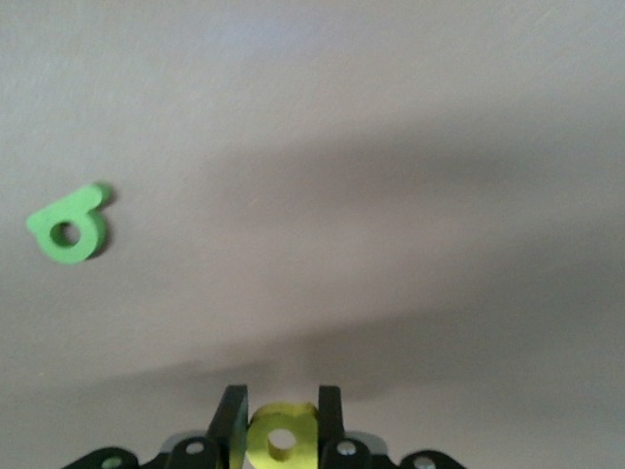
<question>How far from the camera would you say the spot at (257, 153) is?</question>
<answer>Judging by eye, the spot at (257, 153) is 7.1 in from the camera.</answer>
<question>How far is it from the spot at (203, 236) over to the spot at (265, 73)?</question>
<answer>The Euclidean distance from the spot at (203, 236) to the spot at (265, 73) measures 2.7 in.</answer>
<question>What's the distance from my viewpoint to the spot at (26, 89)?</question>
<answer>The camera sees the spot at (26, 89) at a depth of 6.8 in.</answer>
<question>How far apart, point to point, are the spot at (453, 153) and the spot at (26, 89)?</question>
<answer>A string stretched from the spot at (453, 153) to the spot at (26, 89) would measure 6.5 in.</answer>
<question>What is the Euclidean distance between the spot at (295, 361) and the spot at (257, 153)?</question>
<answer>The spot at (295, 361) and the spot at (257, 153) are 3.6 in apart.</answer>
